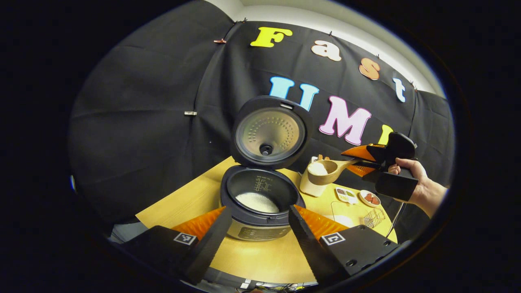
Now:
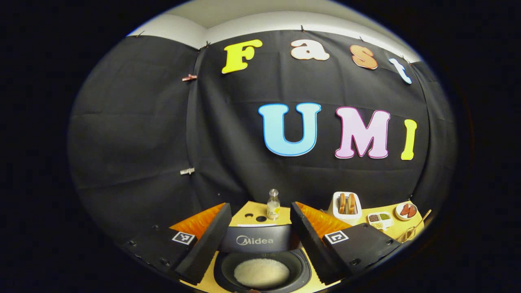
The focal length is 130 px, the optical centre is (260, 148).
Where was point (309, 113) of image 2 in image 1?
[309, 92]
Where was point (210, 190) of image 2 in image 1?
[204, 134]
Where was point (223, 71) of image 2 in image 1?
[251, 43]
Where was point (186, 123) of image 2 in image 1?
[203, 74]
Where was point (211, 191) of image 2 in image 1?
[205, 135]
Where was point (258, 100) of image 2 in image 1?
[272, 72]
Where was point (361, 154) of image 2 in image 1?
[339, 135]
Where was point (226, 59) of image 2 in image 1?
[257, 36]
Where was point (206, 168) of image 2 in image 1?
[207, 114]
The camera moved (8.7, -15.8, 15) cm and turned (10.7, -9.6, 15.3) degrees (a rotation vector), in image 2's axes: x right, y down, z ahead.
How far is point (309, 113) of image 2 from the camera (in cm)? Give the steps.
Same point in image 1: (309, 92)
Lens distortion: too large to triangulate
Depth by eye ~ 60.5 cm
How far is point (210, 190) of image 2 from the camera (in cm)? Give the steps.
Same point in image 1: (204, 134)
Lens distortion: too large to triangulate
Depth by eye ~ 81.2 cm
